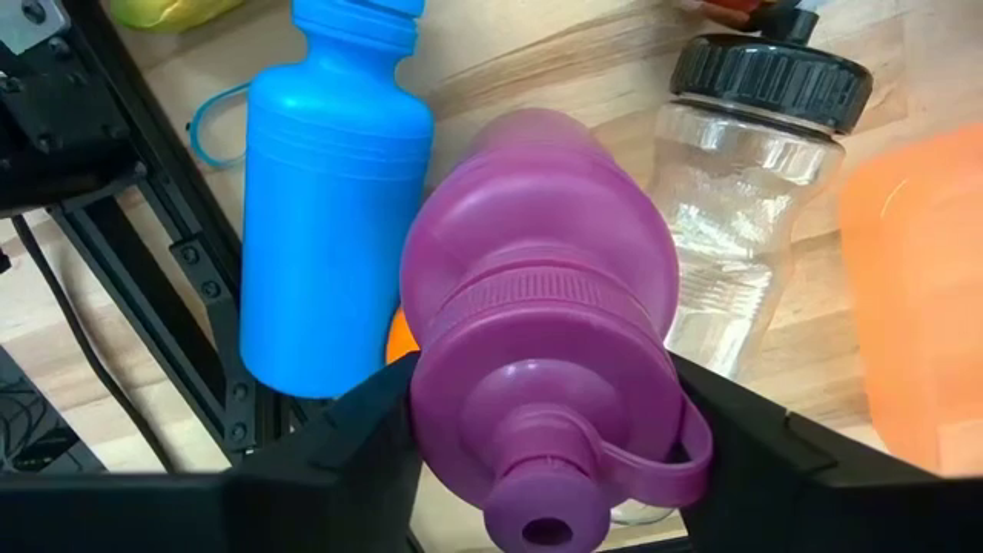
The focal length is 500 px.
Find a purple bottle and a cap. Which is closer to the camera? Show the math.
Purple bottle: pixel (555, 413), depth: about 7.6 cm
Cap: pixel (787, 79), depth: about 16.1 cm
Depths: 7.6 < 16.1
Closer to the camera: purple bottle
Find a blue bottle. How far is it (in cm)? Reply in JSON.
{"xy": [340, 139], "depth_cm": 18.1}
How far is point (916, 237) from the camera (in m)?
0.238
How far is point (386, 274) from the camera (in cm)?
21.4
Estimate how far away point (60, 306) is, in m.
0.294
